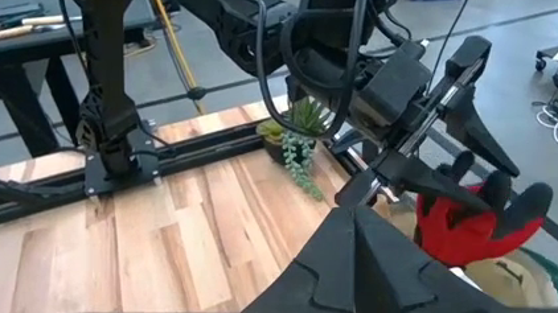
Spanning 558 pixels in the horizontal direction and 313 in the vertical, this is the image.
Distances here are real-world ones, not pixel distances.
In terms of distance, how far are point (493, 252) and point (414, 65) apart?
17.2 cm

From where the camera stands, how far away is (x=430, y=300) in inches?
2.36

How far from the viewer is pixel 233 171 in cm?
78.7

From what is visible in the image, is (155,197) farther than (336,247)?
Yes

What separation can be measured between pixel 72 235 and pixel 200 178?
0.22 metres

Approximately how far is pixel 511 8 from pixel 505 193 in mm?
4239

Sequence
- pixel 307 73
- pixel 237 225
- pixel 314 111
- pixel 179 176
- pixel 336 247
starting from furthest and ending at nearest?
pixel 179 176 → pixel 314 111 → pixel 237 225 → pixel 307 73 → pixel 336 247

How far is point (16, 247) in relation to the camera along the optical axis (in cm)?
68.6

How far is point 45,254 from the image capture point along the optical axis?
66.5 cm

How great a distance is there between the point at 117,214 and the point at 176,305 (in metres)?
0.23

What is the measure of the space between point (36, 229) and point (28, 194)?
0.06m

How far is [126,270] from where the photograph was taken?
0.62 metres

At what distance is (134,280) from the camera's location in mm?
604

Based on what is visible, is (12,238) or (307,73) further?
(12,238)

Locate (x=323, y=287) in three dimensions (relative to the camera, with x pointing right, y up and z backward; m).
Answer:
(0.007, -0.020, -0.064)

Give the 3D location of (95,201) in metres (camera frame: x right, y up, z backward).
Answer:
(-0.313, -0.077, -0.758)

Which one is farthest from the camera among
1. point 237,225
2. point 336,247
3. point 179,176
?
point 179,176

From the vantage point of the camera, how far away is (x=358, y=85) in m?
0.34

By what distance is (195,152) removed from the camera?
823 mm

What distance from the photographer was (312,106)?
0.73 metres

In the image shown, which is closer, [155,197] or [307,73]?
[307,73]

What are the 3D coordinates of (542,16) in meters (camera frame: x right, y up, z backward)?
(2.321, 1.233, -3.560)

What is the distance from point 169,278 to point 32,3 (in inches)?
42.31
